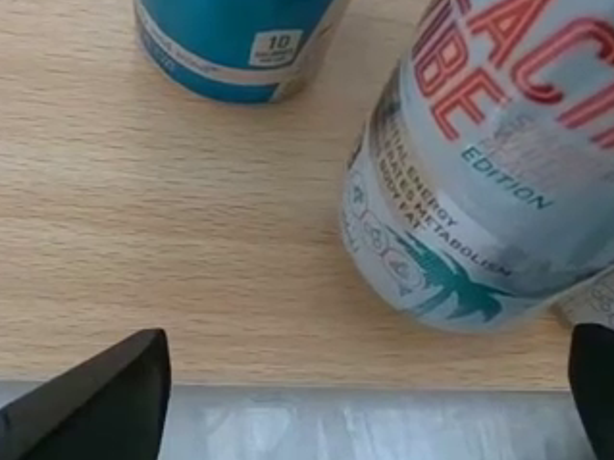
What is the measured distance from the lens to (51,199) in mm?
148

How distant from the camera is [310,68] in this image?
165 mm

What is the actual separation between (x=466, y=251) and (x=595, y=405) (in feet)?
0.10

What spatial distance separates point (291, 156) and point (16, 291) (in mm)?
75

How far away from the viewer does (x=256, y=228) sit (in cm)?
15.8

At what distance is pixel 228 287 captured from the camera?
5.97 inches

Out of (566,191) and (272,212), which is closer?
(566,191)

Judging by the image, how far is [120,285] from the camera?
14.6 centimetres

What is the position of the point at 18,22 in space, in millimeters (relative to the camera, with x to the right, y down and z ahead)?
(-74, -53, 161)

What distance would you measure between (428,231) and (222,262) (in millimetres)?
61

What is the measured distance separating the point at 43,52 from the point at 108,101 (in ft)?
0.07

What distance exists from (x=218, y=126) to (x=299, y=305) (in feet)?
0.17

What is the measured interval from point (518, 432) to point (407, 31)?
5.32 inches

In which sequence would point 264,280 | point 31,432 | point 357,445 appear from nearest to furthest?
point 31,432, point 264,280, point 357,445

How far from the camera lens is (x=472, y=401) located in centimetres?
20.6

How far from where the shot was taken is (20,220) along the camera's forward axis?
14.5cm

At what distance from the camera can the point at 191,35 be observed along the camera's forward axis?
0.14 m

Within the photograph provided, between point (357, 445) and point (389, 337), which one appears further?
point (357, 445)

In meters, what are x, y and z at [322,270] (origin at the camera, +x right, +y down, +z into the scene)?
(0.004, 0.010, 0.159)

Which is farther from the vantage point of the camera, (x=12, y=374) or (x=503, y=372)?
(x=503, y=372)

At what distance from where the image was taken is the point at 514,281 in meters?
0.11

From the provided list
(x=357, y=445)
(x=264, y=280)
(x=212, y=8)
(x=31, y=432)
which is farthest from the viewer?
(x=357, y=445)

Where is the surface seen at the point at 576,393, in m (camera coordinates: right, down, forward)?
(0.046, 0.028, 0.104)
